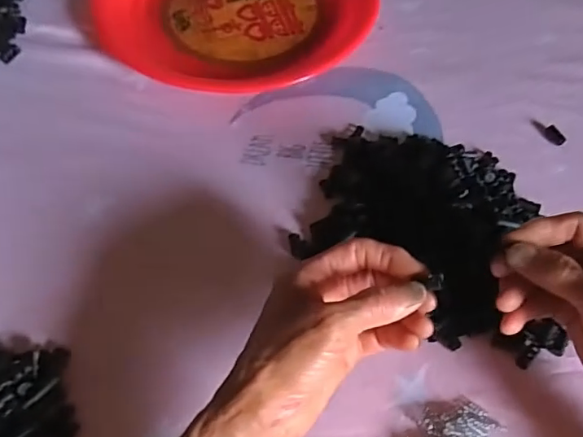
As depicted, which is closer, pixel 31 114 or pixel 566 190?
pixel 566 190

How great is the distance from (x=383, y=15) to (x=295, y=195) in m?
0.231

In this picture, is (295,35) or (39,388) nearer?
(39,388)

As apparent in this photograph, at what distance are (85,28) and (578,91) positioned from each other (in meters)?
0.467

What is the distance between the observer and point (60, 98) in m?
0.511

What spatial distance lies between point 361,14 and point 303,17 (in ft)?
0.190

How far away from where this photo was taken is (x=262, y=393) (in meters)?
0.261

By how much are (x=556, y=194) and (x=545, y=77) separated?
0.137 metres

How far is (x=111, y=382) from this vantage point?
1.206 ft

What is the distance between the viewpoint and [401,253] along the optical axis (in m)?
0.304

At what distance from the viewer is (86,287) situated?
0.399 m

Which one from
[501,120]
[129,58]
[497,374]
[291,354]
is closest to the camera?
[291,354]

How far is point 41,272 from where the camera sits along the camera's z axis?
16.22 inches

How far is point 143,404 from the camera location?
1.195ft

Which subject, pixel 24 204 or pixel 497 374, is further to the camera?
pixel 24 204

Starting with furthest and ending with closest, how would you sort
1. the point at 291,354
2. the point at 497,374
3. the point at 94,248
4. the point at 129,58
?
the point at 129,58 → the point at 94,248 → the point at 497,374 → the point at 291,354

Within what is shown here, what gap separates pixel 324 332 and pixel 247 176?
0.212 metres

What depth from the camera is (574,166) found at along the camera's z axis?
0.436m

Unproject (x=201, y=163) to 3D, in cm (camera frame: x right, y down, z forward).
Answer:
(-7.0, -4.3, 45.8)

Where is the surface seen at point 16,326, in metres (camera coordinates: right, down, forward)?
(-0.180, 0.074, 0.388)

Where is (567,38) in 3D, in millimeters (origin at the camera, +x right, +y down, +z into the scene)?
(275, -179, 515)

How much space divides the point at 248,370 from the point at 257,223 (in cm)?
17.3

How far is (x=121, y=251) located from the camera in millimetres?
414
